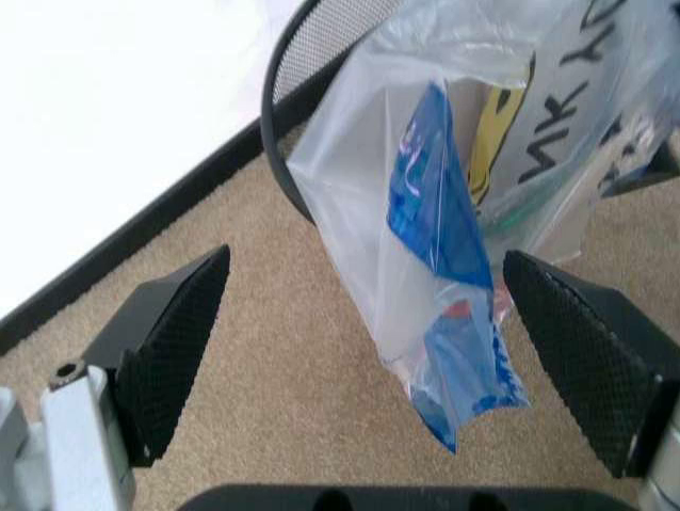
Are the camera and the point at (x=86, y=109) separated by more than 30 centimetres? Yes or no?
Yes
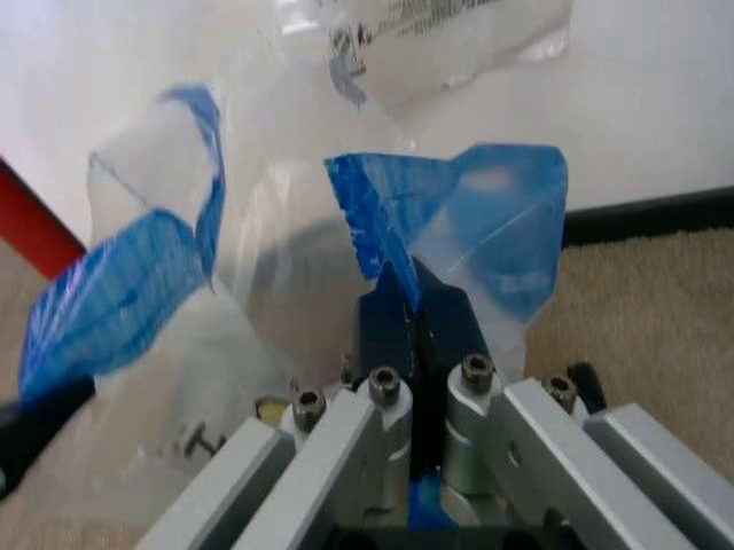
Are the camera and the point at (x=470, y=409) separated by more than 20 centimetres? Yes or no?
No
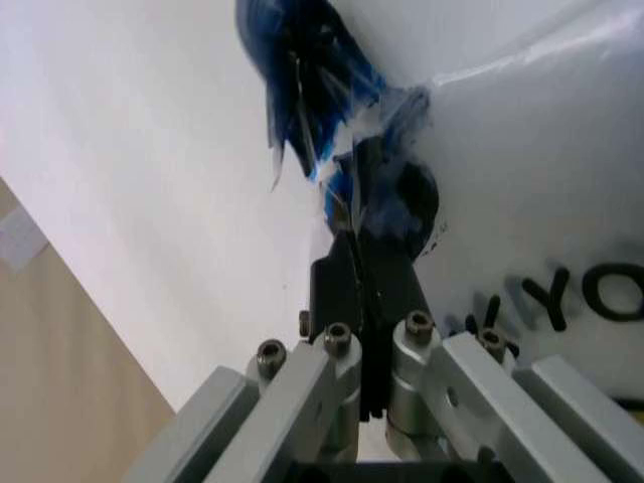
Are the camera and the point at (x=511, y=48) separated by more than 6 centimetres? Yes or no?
Yes
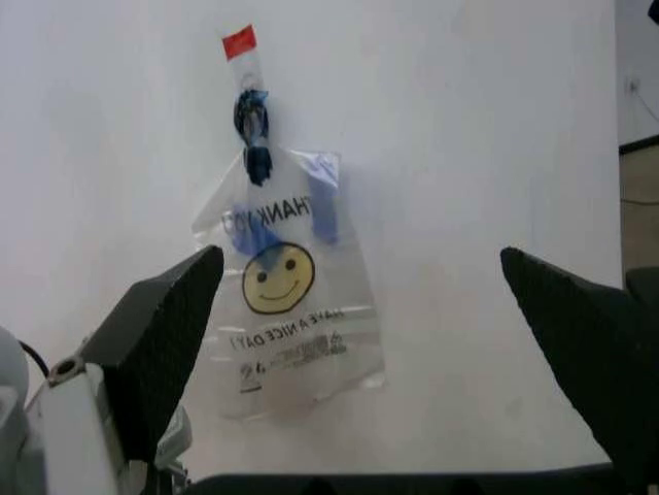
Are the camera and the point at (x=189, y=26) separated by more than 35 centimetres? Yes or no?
Yes
